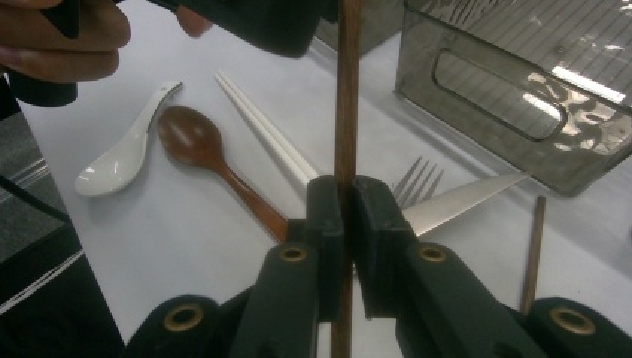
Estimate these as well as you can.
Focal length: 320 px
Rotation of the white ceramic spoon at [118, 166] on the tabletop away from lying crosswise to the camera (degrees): 69 degrees
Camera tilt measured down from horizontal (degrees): 59 degrees
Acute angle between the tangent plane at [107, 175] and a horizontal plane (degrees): 12 degrees
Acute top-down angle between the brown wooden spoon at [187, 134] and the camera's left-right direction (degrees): 40 degrees
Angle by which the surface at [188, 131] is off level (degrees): 11 degrees
